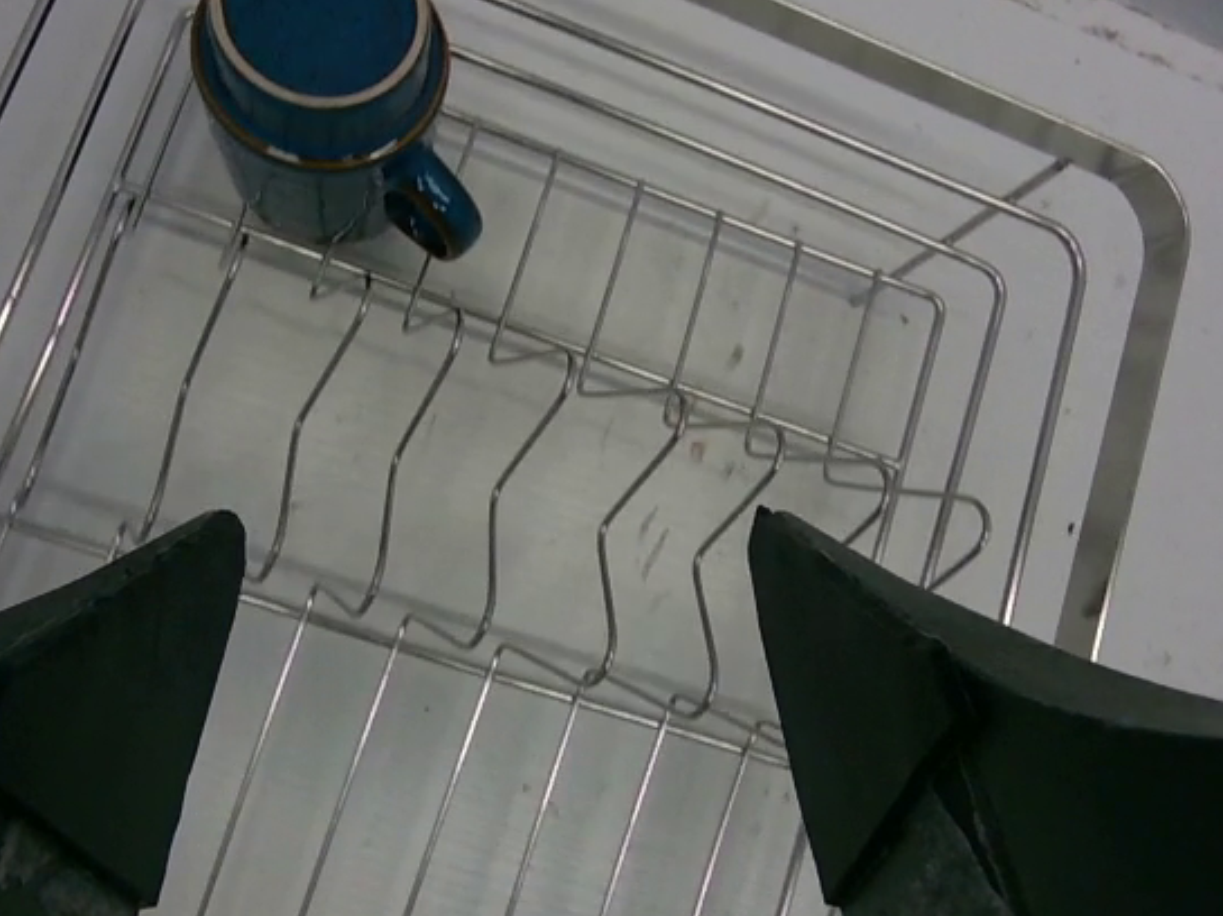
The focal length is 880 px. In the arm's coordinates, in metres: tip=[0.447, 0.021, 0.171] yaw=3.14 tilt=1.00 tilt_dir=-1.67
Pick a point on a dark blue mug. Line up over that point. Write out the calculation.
Dark blue mug: at (315, 37)
Going straight down, the gripper lands at: (438, 571)
Error right in the picture ≈ -0.037 m
Error up in the picture ≈ 0.122 m
Picture right, in the arm's axes = (cos(yaw), sin(yaw)) = (cos(3.14), sin(3.14)) = (-1.000, 0.002)
Picture up, in the arm's axes = (-sin(yaw), cos(yaw)) = (-0.002, -1.000)
Move = error right × picture right + error up × picture up = -0.037 × (-1.000, 0.002) + 0.122 × (-0.002, -1.000) = (0.037, -0.122) m
Target = tip + move = (0.447, 0.021) + (0.037, -0.122) = (0.484, -0.101) m
Distance to move = √(0.037² + (-0.122)²) = 0.127 m
Lined up before moving (within 0.02 m)? 0.127 ≥ 0.02, so no
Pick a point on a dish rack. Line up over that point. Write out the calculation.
Dish rack: at (494, 739)
Going straight down, the gripper lands at: (438, 571)
Error right in the picture ≈ 0.021 m
Error up in the picture ≈ -0.057 m
Picture right, in the arm's axes = (cos(yaw), sin(yaw)) = (cos(3.14), sin(3.14)) = (-1.000, 0.002)
Picture up, in the arm's axes = (-sin(yaw), cos(yaw)) = (-0.002, -1.000)
Move = error right × picture right + error up × picture up = 0.021 × (-1.000, 0.002) + (-0.057) × (-0.002, -1.000) = (-0.021, 0.057) m
Target = tip + move = (0.447, 0.021) + (-0.021, 0.057) = (0.426, 0.078) m
Distance to move = √((-0.021)² + 0.057²) = 0.061 m
Lined up before moving (within 0.02 m)? 0.061 ≥ 0.02, so no
